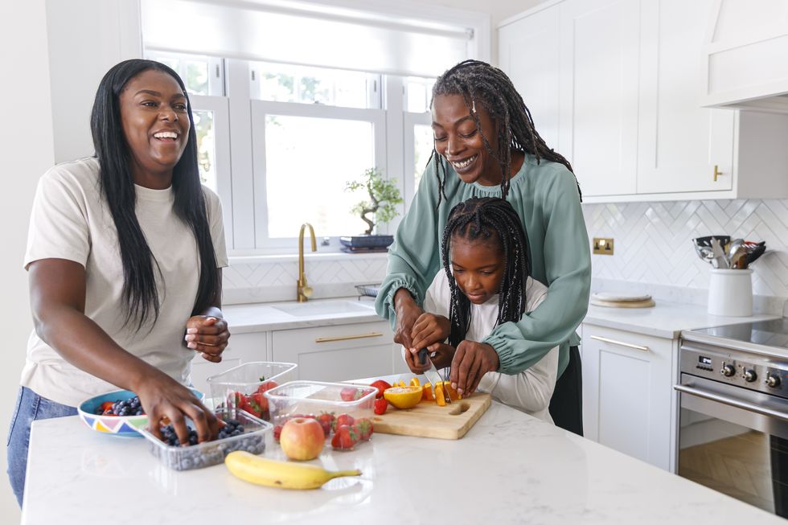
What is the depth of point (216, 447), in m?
0.996
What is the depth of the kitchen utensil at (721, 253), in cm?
263.5
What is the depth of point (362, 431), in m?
1.095
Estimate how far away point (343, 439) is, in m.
1.063
